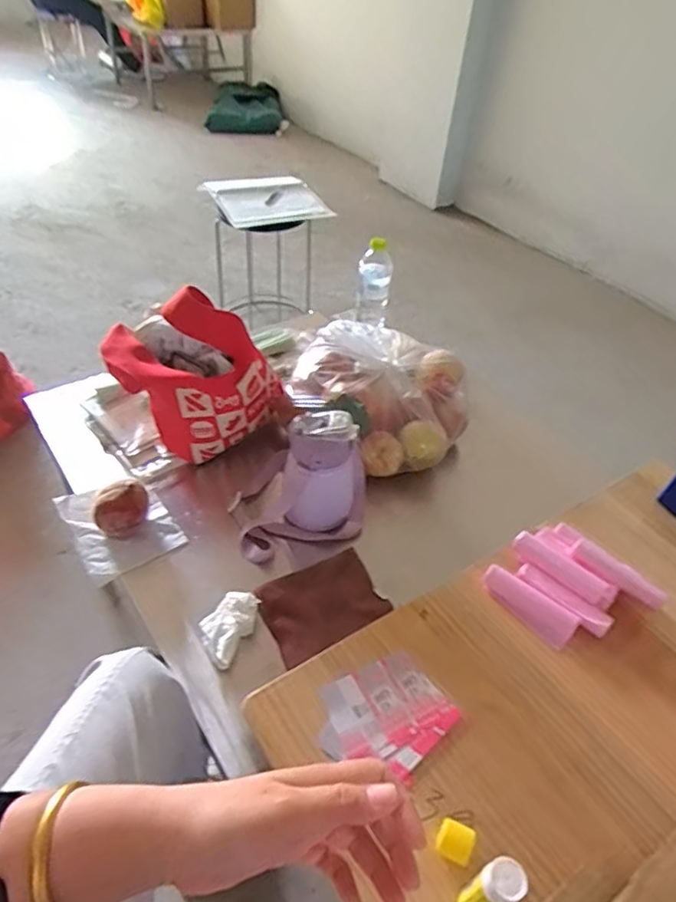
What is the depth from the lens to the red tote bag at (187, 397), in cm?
94.5
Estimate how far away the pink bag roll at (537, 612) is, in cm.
74.1
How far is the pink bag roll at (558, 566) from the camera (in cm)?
75.8
